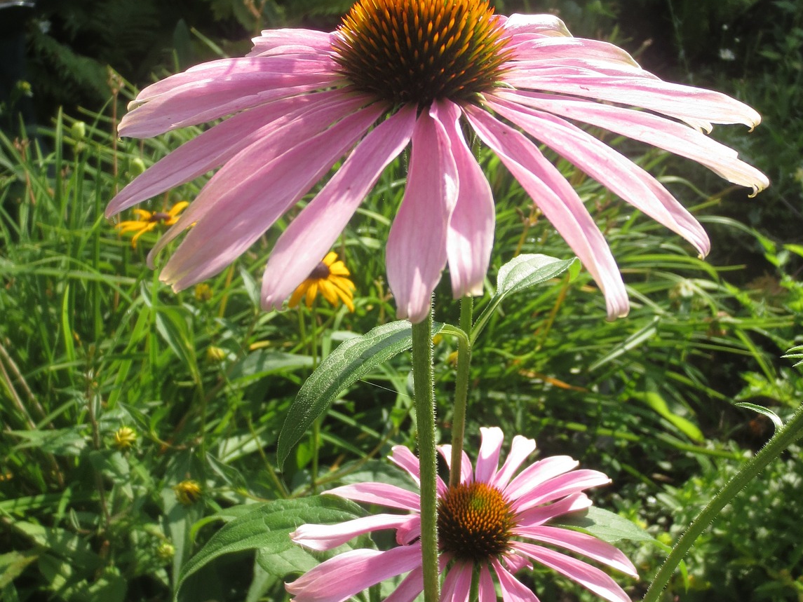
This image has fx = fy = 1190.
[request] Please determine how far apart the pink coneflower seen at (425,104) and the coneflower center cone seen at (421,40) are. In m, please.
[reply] 0.012 meters
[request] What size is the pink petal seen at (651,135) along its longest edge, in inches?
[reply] 1.8 inches
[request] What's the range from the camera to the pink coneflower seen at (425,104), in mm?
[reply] 208 millimeters
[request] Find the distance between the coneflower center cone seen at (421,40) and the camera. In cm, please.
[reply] 21.1 centimeters
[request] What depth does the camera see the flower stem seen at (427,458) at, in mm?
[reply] 193 millimeters
